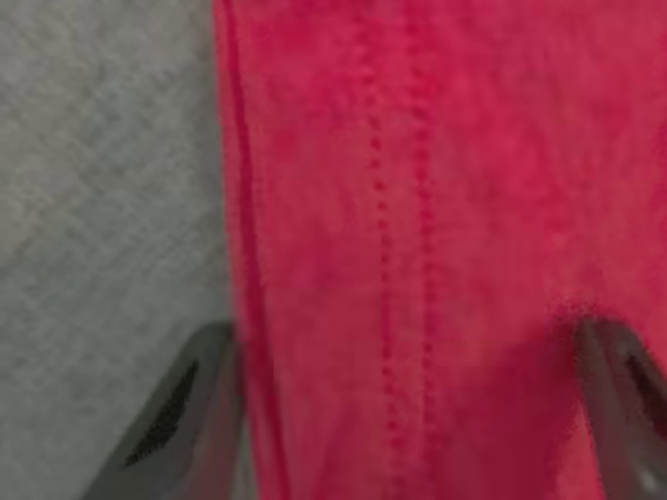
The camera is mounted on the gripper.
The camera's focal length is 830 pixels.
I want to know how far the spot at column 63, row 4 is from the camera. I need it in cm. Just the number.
10.6

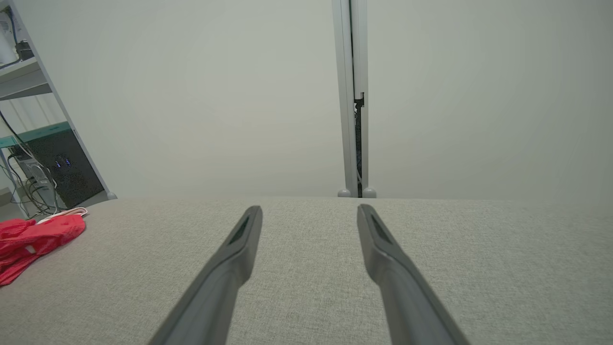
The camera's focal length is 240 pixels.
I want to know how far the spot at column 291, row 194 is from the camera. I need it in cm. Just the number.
73.8

